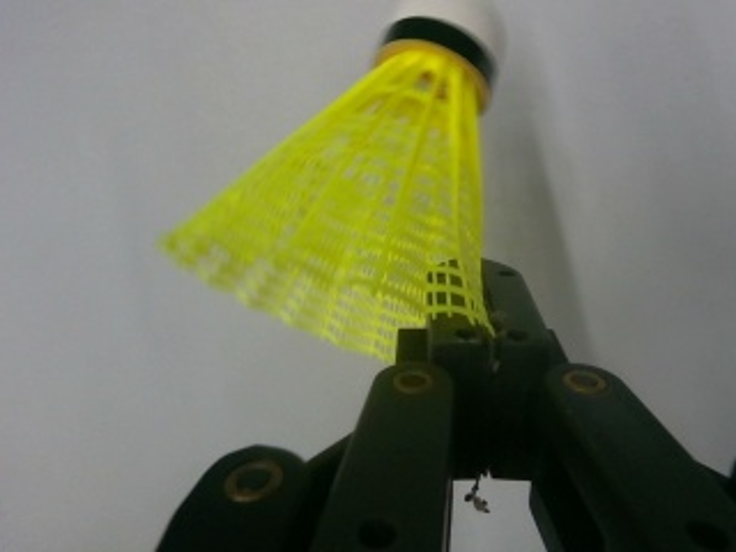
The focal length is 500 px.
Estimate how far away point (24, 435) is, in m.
0.18
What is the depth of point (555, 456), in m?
0.07
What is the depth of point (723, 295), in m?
0.14
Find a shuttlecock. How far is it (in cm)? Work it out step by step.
Position in the image: (382, 217)
Endpoints: (316, 118), (482, 287)
Span in the image = √((482 − 316)² + (287 − 118)²) = 237 px
True span ≈ 3.9 cm
Distance = focal length × true span / span in the image = 500 × 3.9 / 237 = 8.2 cm
